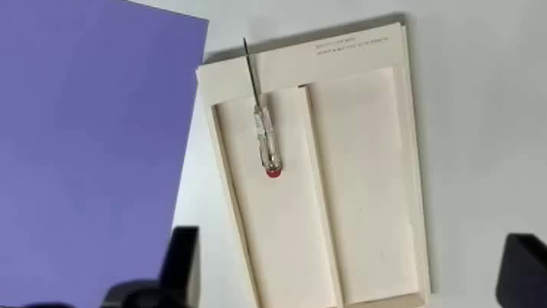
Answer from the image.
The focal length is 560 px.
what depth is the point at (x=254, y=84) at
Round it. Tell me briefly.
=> Roughly 20 in.
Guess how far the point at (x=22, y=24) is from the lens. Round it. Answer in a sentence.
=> That's 20 in.
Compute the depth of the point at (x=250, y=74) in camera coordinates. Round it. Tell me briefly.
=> Around 20 in.
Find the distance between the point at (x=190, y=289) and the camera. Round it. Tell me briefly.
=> Roughly 5 in.
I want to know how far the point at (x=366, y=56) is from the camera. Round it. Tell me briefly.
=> Looks like 20 in.
